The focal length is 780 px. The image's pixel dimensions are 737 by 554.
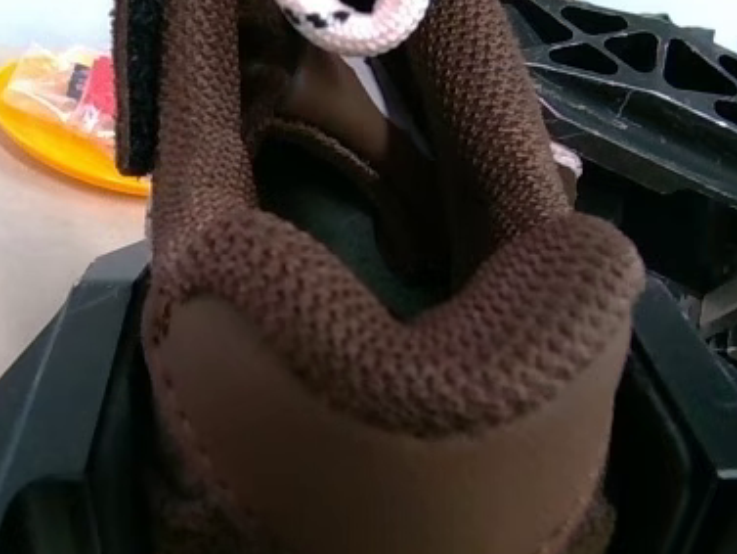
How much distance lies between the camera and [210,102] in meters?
0.07

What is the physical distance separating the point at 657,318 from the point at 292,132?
0.133 ft

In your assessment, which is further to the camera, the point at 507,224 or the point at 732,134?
the point at 732,134

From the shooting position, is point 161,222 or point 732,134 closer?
point 161,222

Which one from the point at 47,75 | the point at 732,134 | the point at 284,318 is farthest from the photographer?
the point at 47,75

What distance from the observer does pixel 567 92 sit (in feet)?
0.33

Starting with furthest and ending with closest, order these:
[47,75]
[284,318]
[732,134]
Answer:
[47,75] → [732,134] → [284,318]

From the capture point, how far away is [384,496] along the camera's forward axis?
2.31 inches

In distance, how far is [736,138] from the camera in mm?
102

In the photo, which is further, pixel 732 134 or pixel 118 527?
pixel 732 134

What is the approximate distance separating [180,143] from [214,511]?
1.23 inches

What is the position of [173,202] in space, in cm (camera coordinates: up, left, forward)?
(0.6, 1.6, 6.3)

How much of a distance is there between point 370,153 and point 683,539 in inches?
1.72

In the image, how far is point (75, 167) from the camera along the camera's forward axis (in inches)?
17.95

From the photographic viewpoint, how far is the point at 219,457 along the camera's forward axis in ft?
0.20

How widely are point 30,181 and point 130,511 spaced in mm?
435

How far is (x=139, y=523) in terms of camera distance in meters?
0.07

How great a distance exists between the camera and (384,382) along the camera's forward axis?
5.6 centimetres

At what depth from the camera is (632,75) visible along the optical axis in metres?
0.10

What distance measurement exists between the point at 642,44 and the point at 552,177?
0.05m

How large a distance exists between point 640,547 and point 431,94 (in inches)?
1.73

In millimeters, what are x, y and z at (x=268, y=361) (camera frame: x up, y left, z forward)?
(-6, 7, 57)

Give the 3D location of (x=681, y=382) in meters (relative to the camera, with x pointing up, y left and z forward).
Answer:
(-0.009, -0.027, 0.071)
